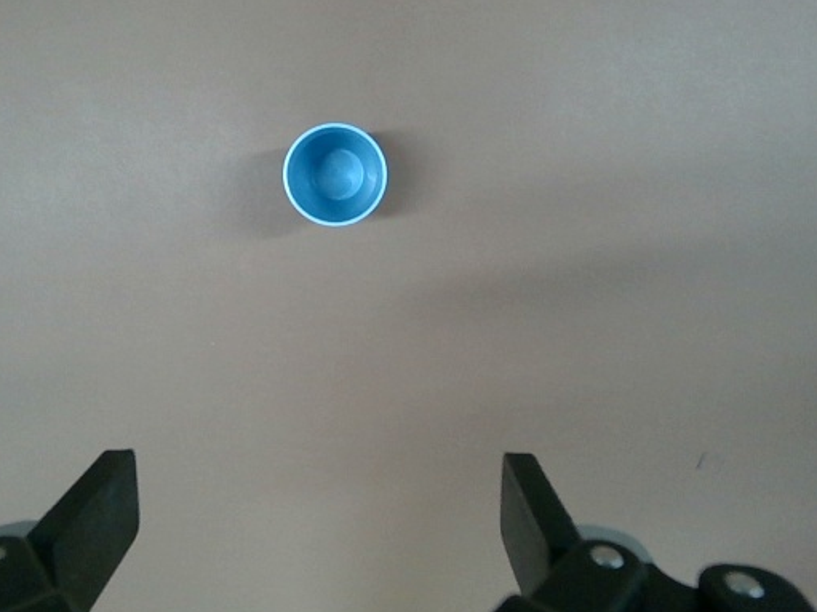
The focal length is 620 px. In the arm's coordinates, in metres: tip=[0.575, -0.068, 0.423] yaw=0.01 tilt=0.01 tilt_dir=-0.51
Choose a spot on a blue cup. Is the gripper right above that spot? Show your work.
Blue cup: at (333, 170)
Going straight down, the gripper lands at: (342, 280)
Error right in the image ≈ -0.004 m
Error up in the image ≈ 0.100 m
Image right, in the arm's axes = (cos(yaw), sin(yaw)) = (cos(0.01), sin(0.01)) = (1.000, 0.010)
Image up, in the arm's axes = (-sin(yaw), cos(yaw)) = (-0.010, 1.000)
Move = error right × image right + error up × image up = -0.004 × (1.000, 0.010) + 0.100 × (-0.010, 1.000) = (-0.005, 0.100) m
New position = tip + move = (0.575, -0.068) + (-0.005, 0.100) = (0.570, 0.032) m
Length of the move = √((-0.005)² + 0.100²) = 0.100 m
Lined up (within 0.02 m)? 0.100 ≥ 0.02, so no
